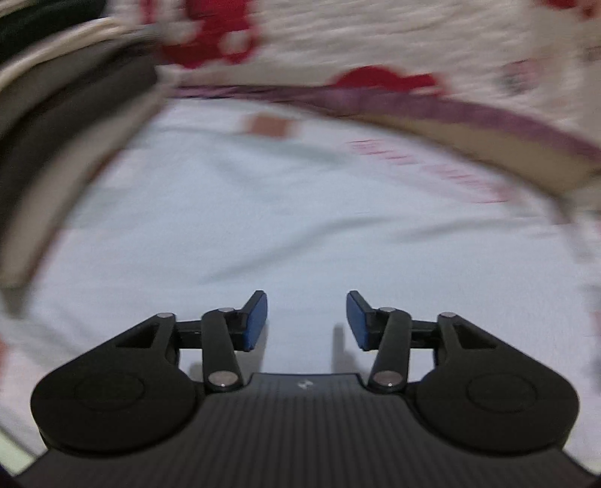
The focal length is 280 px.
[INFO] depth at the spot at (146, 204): 24 centimetres
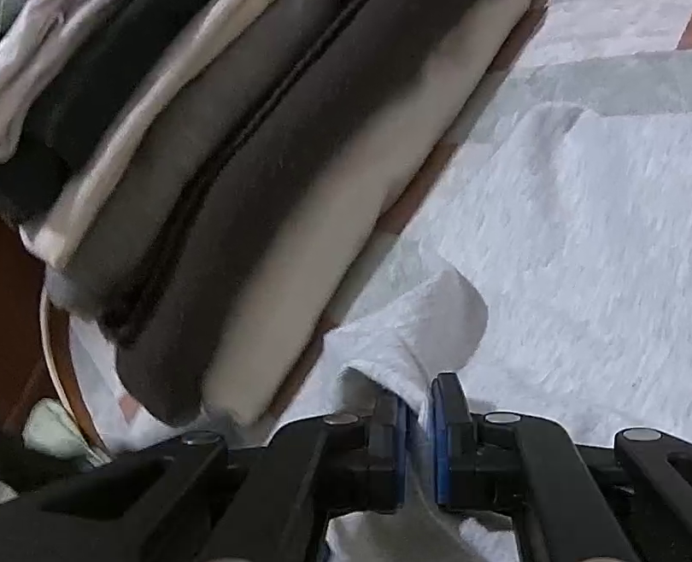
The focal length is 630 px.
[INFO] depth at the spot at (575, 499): 7 centimetres
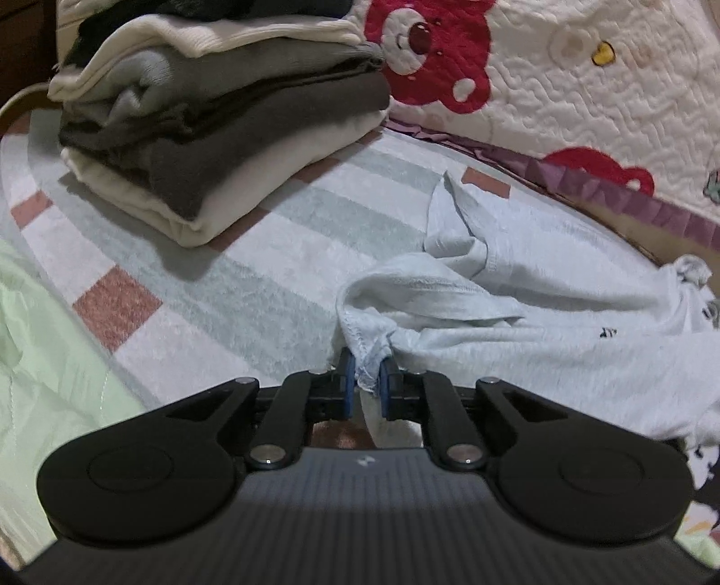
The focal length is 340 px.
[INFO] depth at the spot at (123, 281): 21 centimetres
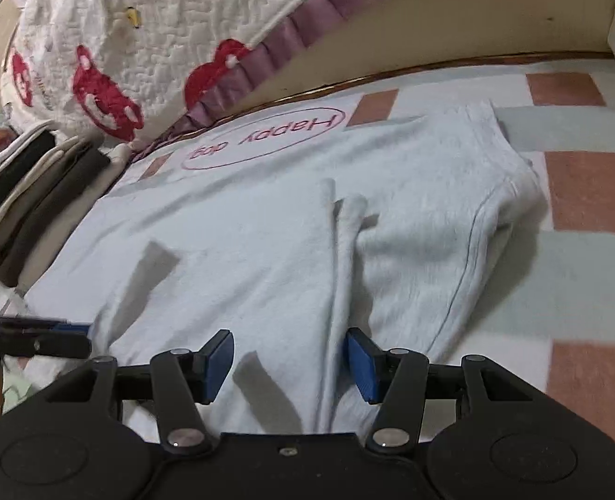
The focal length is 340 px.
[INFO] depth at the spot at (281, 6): 34 centimetres
